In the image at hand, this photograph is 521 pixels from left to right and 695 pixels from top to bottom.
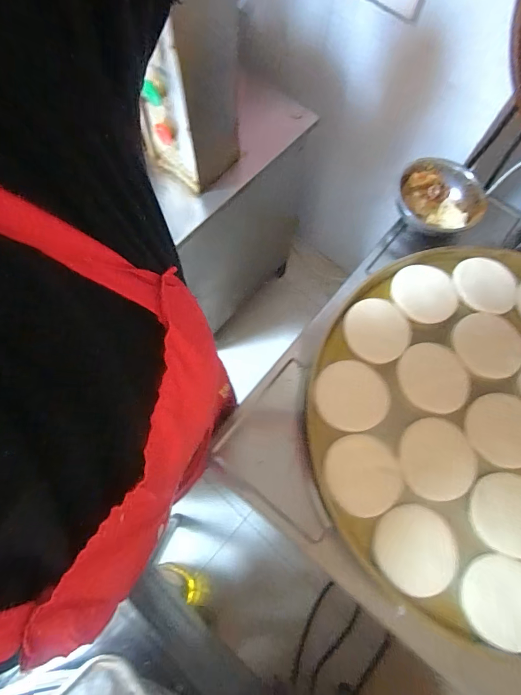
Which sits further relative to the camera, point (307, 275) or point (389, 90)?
point (307, 275)

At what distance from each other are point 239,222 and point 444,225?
0.90m

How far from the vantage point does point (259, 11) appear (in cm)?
100.9

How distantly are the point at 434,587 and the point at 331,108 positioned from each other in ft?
4.03

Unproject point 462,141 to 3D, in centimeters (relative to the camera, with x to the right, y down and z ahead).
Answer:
(52.4, -53.1, 92.9)

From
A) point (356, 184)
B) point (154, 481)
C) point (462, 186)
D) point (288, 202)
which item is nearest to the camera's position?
point (154, 481)

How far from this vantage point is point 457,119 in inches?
35.29

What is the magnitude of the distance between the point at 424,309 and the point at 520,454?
11.67 inches

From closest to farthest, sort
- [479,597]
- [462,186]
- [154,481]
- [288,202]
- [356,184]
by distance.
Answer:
[154,481] < [479,597] < [462,186] < [356,184] < [288,202]

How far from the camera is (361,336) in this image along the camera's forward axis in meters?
0.67

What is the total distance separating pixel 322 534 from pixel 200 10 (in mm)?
1101

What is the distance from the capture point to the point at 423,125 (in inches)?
37.97

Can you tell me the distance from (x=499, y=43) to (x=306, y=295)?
92.4 cm

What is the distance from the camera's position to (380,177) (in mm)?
1173

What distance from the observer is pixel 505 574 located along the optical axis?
526 mm

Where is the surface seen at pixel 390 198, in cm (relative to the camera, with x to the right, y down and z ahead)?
(43.7, -49.9, 120.5)

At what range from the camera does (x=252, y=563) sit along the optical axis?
1123 millimetres

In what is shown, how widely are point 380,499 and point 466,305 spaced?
40.6 cm

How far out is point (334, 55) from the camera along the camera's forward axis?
0.97 metres

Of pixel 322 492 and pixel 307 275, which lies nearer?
pixel 322 492

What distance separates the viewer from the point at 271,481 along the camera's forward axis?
612mm

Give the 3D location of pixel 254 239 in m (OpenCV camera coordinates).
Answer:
(-0.025, -0.456, 1.518)
